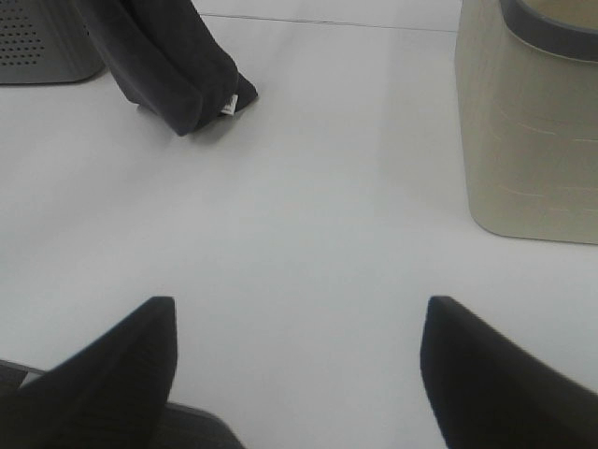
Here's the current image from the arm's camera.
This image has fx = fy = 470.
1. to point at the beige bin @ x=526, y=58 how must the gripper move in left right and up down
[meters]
Right: 0.145 m, up: 0.055 m
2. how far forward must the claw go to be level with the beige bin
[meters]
0.201 m
